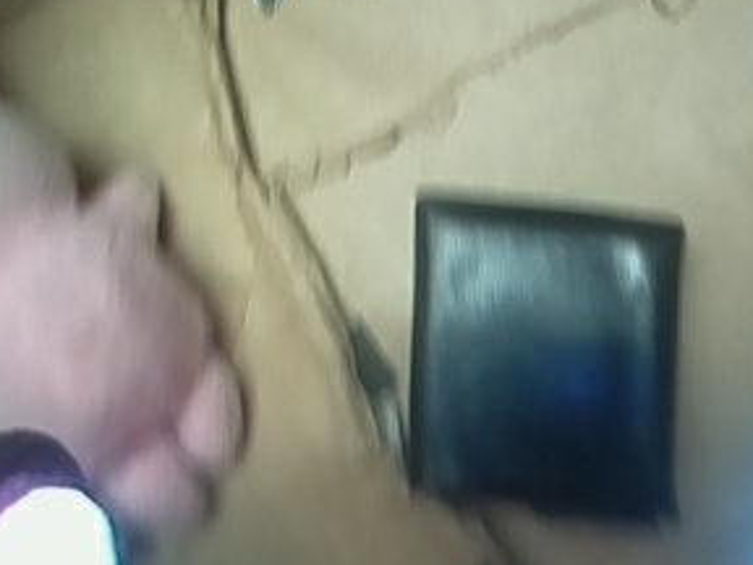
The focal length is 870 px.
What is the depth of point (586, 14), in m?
0.157
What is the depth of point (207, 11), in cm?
16.9
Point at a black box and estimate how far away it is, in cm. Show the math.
Location: (547, 357)
Endpoints: (540, 511), (550, 205)
Apparent span = √((550 − 540)² + (511 − 205)²) = 306 px
Real span ≈ 4.8 cm
Distance from the camera = focal length × real span / apparent span = 870 × 4.8 / 306 = 13.6 cm
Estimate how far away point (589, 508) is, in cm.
13.4
